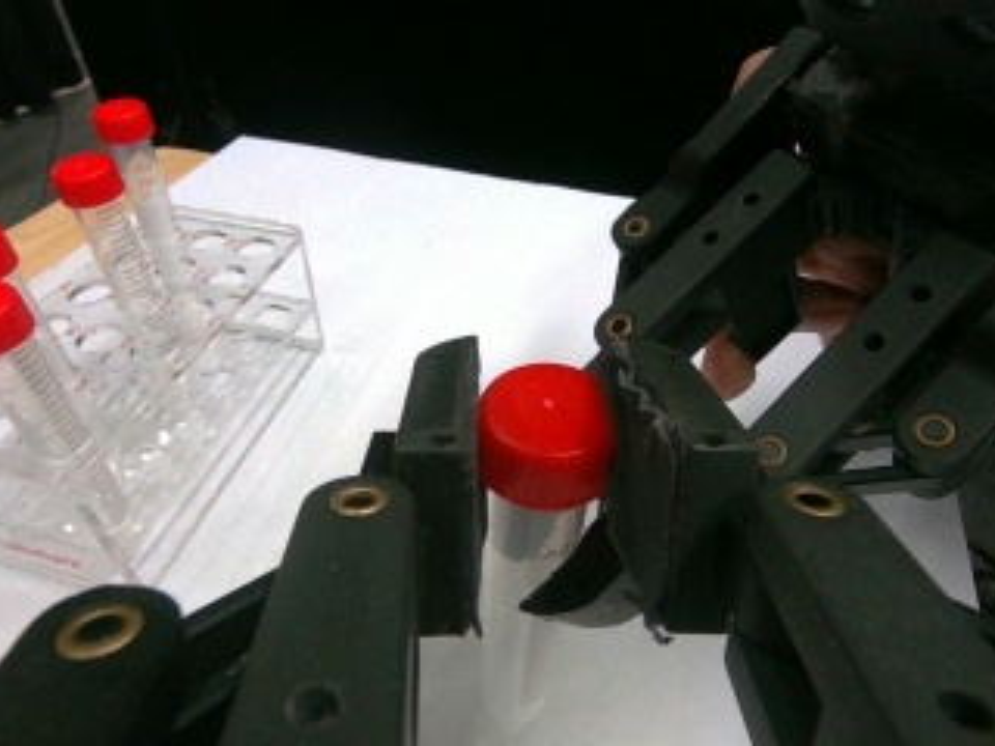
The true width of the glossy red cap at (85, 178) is 2.0 cm.
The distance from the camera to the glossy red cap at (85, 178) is 22.8 cm.
